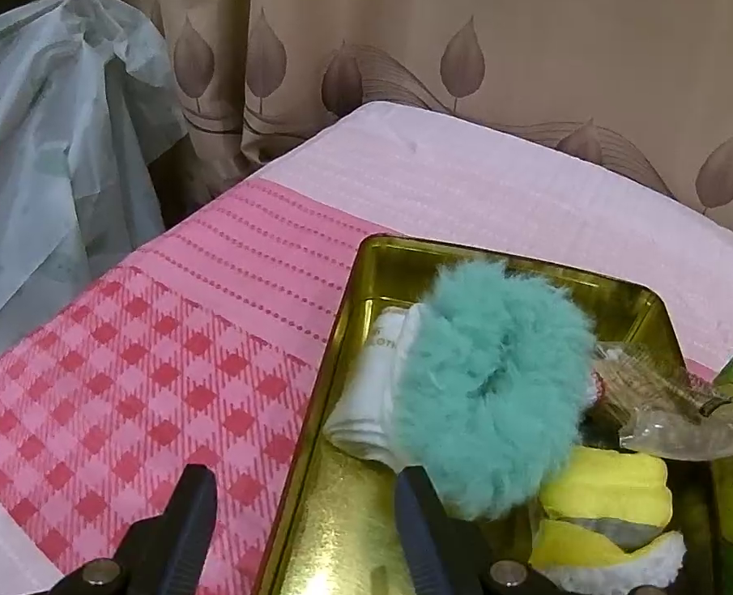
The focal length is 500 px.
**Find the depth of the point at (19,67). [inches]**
19.0

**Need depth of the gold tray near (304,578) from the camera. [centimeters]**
17.6

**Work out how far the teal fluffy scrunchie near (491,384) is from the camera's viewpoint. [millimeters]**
157

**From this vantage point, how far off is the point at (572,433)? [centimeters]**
14.7

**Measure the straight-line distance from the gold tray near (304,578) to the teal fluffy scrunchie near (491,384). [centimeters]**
10.8

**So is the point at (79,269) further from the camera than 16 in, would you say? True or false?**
True

